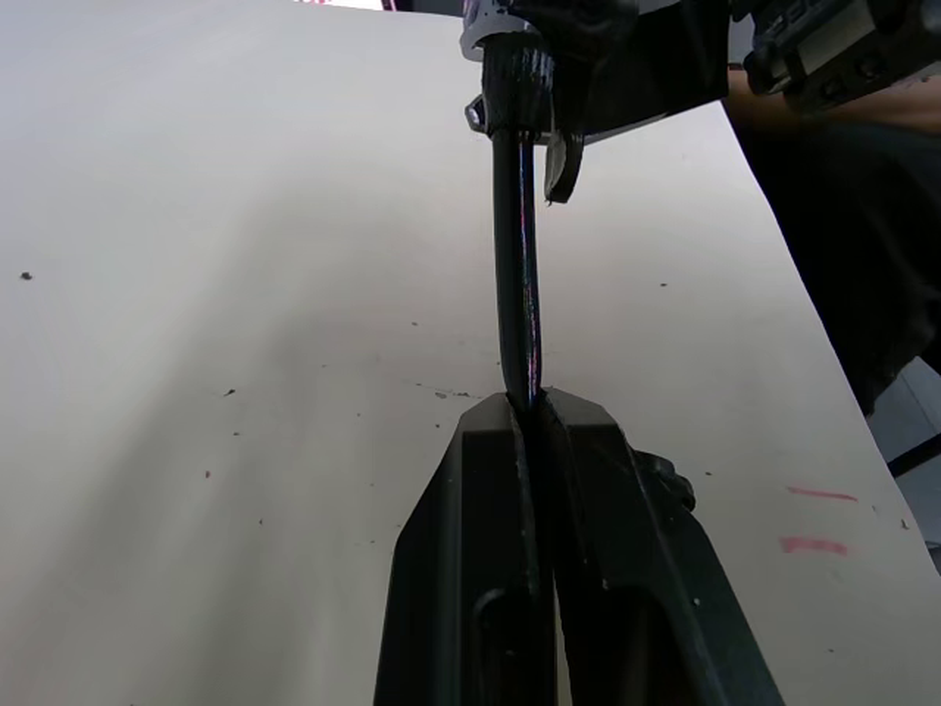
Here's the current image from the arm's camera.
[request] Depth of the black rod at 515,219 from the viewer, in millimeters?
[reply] The depth is 94 mm.
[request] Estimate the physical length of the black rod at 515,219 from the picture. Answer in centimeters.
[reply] About 4.7 cm, I think.
